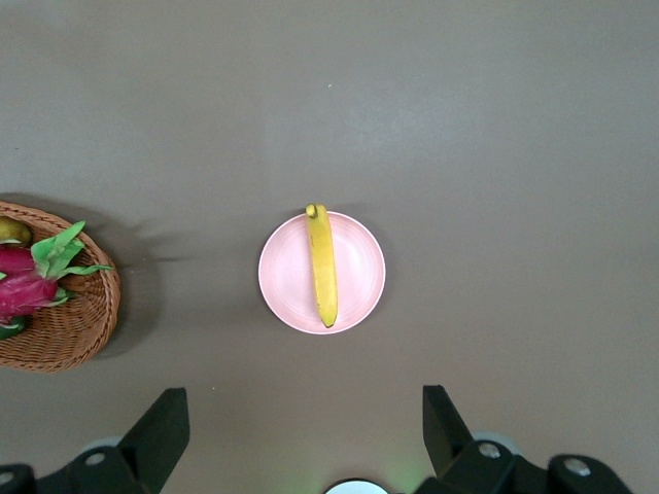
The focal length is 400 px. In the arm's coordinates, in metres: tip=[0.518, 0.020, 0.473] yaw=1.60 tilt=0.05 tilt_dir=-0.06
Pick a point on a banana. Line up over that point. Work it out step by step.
Banana: pixel (319, 231)
Spot straight below the gripper: (322, 239)
Gap right in the picture ≈ -0.005 m
Gap up in the picture ≈ 0.012 m
Picture right, in the arm's axes = (cos(yaw), sin(yaw)) = (cos(1.60), sin(1.60)) = (-0.029, 1.000)
Picture up, in the arm's axes = (-sin(yaw), cos(yaw)) = (-1.000, -0.029)
Move = gap right × picture right + gap up × picture up = -0.005 × (-0.029, 1.000) + 0.012 × (-1.000, -0.029) = (-0.012, -0.005) m
New position = tip + move = (0.518, 0.020) + (-0.012, -0.005) = (0.506, 0.015) m
Distance to move = √((-0.012)² + (-0.005)²) = 0.013 m
Lined up to begin with (within 0.02 m)? 0.013 < 0.02, so yes
